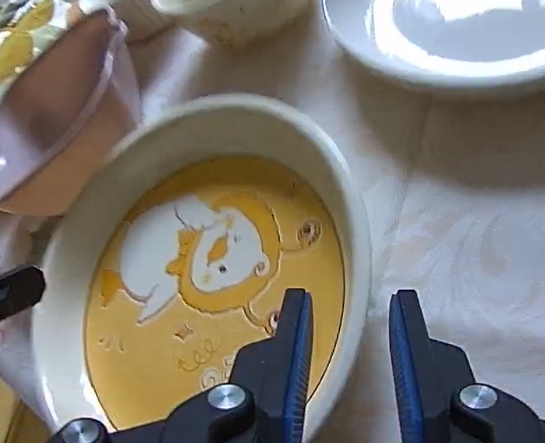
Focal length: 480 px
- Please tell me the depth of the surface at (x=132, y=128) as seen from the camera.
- Its depth is about 29.9 centimetres.
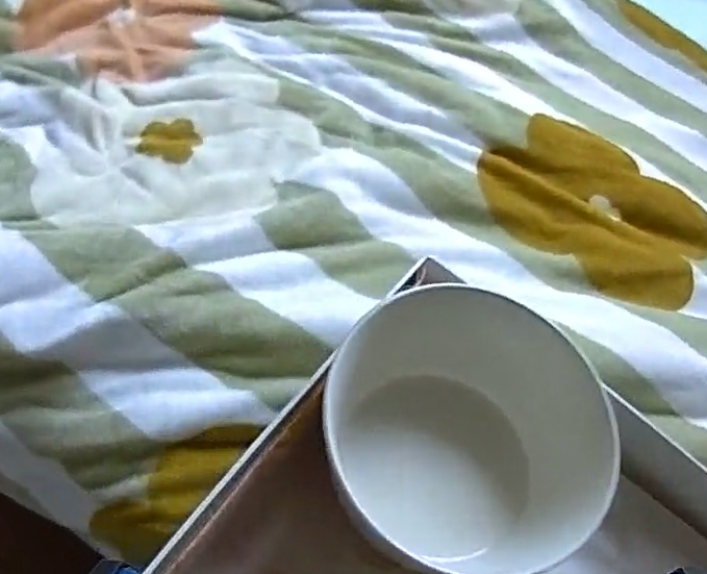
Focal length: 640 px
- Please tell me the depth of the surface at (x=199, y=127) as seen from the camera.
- Its depth is about 60.2 centimetres.
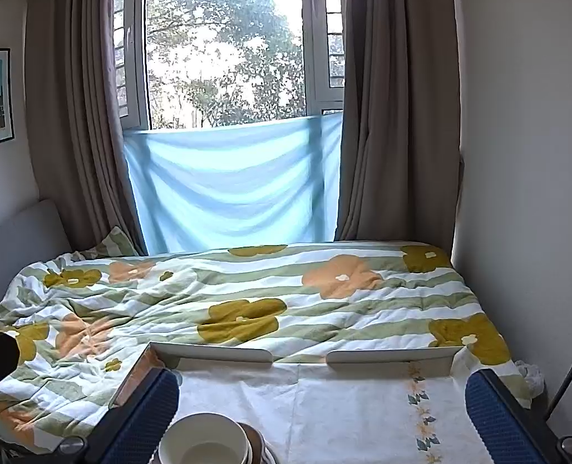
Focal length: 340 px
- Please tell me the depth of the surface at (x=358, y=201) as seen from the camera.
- Its depth is about 156.6 centimetres.
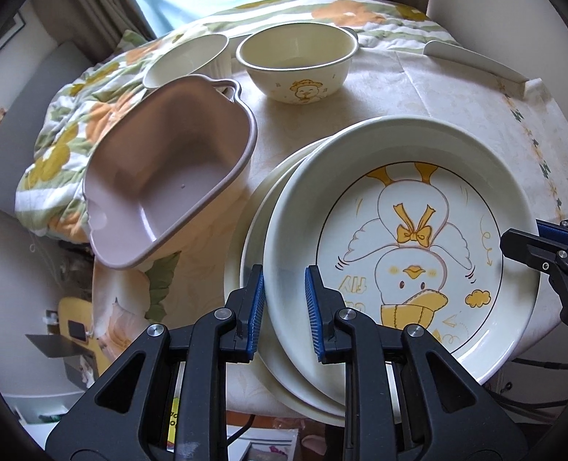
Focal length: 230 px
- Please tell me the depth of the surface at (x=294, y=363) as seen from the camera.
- Its depth is about 8.9 centimetres.
